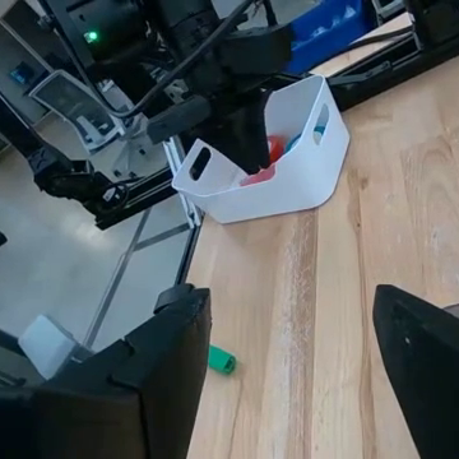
- How far should I advance the hand so its fingertips are level with the white container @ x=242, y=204?
- 0.374 m
- You're trying to reach the white container. Move left or right?
- Left
